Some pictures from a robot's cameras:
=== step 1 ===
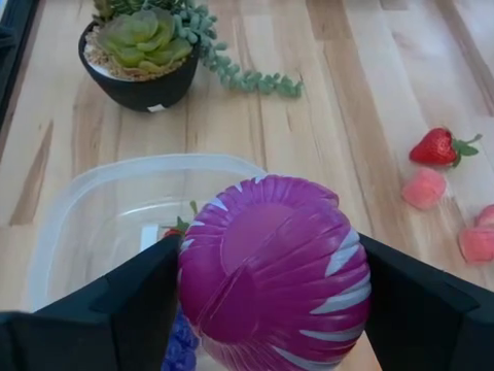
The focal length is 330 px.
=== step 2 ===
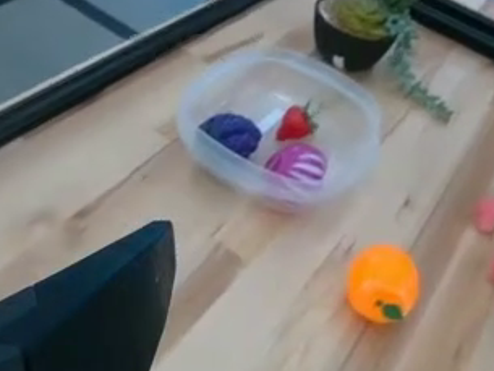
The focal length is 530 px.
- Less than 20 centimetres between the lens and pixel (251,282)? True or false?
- false
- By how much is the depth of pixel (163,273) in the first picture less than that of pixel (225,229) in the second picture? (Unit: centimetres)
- 35.1 centimetres
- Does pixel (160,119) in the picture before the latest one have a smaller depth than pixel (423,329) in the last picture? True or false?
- true
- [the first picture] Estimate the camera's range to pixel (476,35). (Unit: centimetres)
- around 38.3 centimetres
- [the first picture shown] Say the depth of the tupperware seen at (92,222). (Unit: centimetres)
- around 26.1 centimetres
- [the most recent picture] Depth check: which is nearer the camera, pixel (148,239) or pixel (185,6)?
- pixel (148,239)
